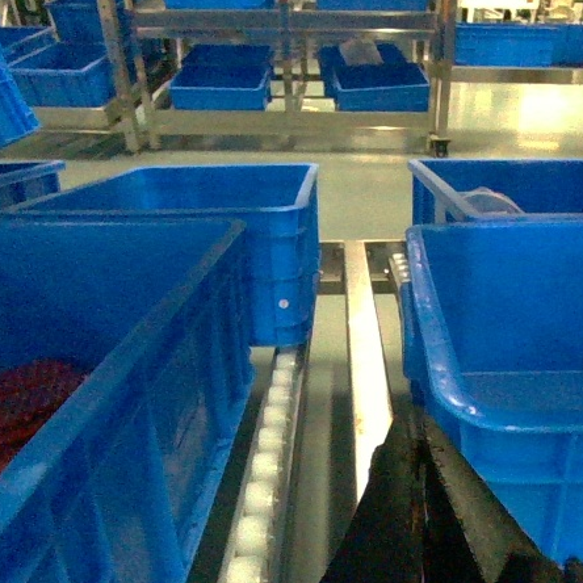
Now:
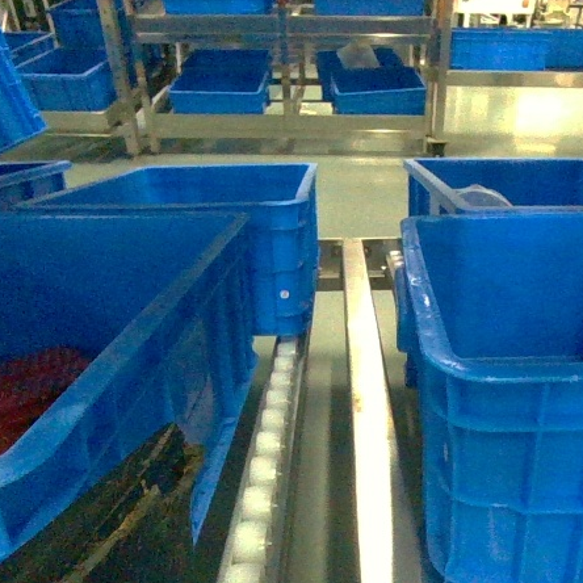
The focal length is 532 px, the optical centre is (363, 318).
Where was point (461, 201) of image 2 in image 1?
[468, 206]
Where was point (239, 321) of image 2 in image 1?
[235, 334]
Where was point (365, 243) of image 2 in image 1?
[368, 246]
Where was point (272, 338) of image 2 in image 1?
[270, 349]
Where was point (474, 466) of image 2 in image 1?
hidden
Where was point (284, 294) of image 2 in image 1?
[283, 304]
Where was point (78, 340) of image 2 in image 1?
[68, 352]
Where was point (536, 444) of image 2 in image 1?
[560, 497]
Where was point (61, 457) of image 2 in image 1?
[18, 528]
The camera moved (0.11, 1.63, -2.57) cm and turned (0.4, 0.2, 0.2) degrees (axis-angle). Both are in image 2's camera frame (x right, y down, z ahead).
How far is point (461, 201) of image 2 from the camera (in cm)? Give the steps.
Match in image 1: (468, 206)
Lens distortion: small
Corrected for the turn = (468, 206) rotated by (-0.4, -0.2, -0.2) degrees = (466, 210)
Parallax in y = 210 - 201 = 9 px, too small to triangulate
Depth by eye ~ 58.5 cm
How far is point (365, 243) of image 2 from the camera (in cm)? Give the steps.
Match in image 1: (368, 246)
Lens distortion: small
Corrected for the turn = (368, 246) rotated by (-0.4, -0.2, -0.2) degrees = (366, 250)
Parallax in y = 250 - 243 = 7 px, too small to triangulate
Depth by eye ~ 101.9 cm
